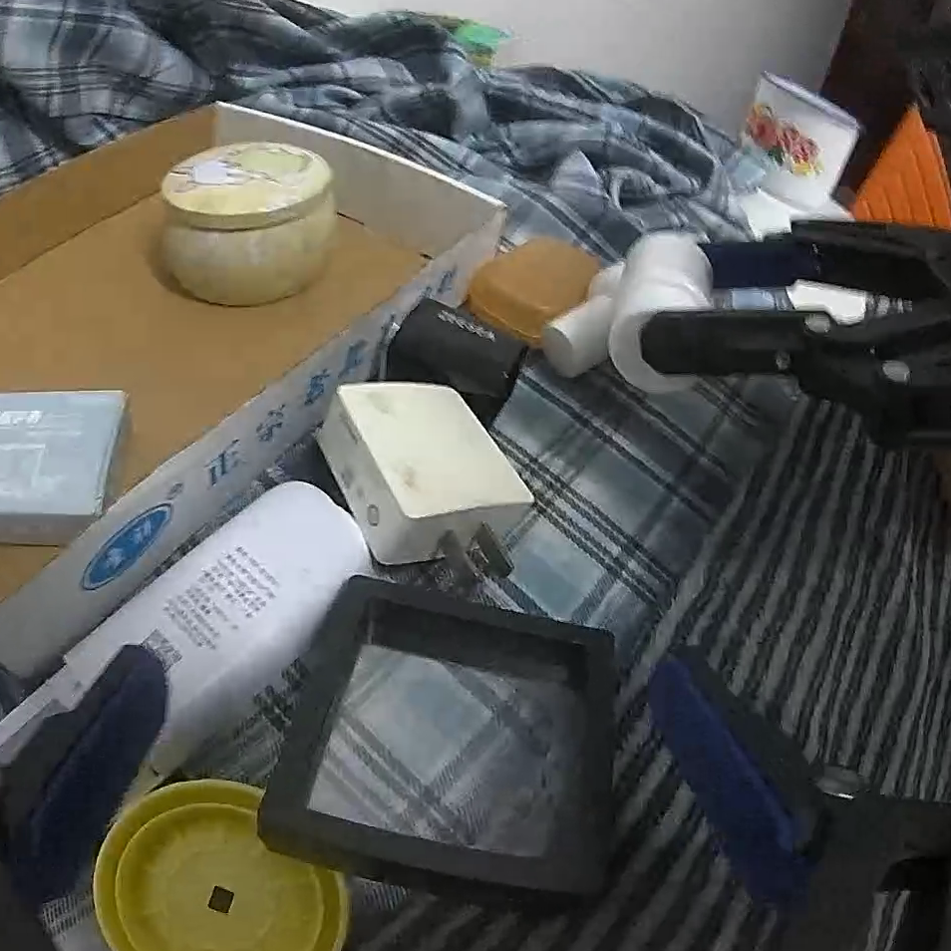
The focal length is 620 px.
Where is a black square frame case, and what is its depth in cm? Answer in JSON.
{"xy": [451, 752], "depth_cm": 14.2}
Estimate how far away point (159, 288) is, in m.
0.234
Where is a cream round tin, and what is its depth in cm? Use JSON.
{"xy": [246, 223], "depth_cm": 20.1}
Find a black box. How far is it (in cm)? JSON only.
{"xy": [461, 348], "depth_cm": 18.9}
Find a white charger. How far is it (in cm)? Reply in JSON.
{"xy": [426, 473], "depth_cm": 15.7}
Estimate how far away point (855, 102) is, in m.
1.889
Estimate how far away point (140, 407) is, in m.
0.196
